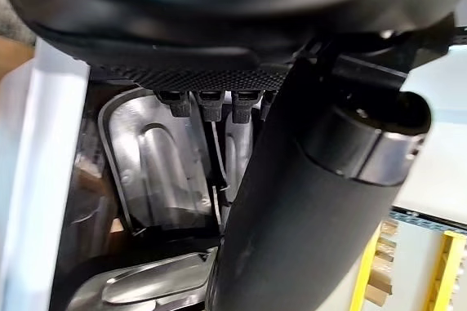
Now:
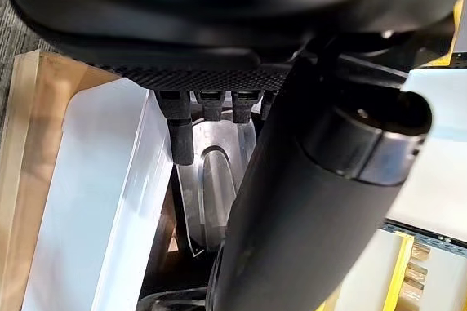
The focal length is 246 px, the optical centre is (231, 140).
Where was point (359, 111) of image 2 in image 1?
on the gripper
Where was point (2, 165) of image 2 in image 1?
out of view
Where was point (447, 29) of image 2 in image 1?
on the gripper
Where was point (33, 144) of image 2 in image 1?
out of view
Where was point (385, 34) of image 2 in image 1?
on the gripper
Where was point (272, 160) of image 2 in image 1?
on the gripper
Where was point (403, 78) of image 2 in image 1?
on the gripper
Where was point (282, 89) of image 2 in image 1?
on the gripper
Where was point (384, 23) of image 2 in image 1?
on the gripper
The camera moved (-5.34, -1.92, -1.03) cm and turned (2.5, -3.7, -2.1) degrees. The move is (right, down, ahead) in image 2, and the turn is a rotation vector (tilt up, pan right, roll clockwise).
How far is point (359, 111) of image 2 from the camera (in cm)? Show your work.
In image 1: it moves with the camera, so can't triangulate
Estimated depth ≈ 5.0 cm
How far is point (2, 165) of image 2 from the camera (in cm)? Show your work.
In image 1: out of view, so can't triangulate
Estimated depth ≈ 39.6 cm
